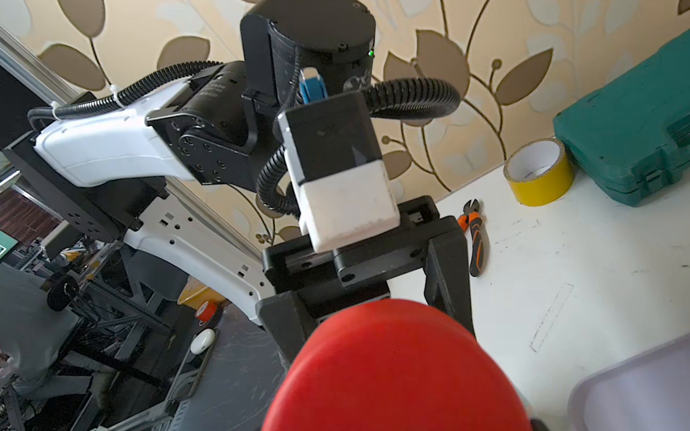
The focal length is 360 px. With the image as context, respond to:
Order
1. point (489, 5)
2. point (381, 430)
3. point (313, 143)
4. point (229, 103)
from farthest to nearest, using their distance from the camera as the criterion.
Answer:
1. point (489, 5)
2. point (229, 103)
3. point (313, 143)
4. point (381, 430)

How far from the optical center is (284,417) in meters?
0.074

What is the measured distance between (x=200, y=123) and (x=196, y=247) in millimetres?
244

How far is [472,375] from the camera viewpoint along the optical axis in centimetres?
7.2

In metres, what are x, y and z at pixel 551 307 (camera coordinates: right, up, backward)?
(0.245, -0.102, -0.388)

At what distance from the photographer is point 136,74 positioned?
0.685 m

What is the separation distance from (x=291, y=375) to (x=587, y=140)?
0.514 metres

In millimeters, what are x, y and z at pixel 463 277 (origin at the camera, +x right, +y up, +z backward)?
(59, -28, -167)

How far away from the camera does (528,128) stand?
2.122 ft

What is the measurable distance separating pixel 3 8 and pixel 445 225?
0.824 metres

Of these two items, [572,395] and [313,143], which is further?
[572,395]

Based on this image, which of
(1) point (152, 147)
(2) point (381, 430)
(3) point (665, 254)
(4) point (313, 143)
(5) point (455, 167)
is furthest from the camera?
(5) point (455, 167)

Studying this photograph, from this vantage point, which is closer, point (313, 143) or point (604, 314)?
point (313, 143)

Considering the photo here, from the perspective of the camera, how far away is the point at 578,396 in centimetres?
30.9

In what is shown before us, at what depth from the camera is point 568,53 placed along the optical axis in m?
0.575

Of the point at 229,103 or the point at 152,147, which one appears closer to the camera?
the point at 229,103

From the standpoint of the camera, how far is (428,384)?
0.072 m

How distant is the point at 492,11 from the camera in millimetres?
560

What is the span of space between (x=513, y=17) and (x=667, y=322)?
0.467m

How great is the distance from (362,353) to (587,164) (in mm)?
488

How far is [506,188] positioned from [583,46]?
251mm

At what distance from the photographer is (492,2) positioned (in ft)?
1.819

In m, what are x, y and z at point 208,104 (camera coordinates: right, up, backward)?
(-0.091, 0.070, -0.263)
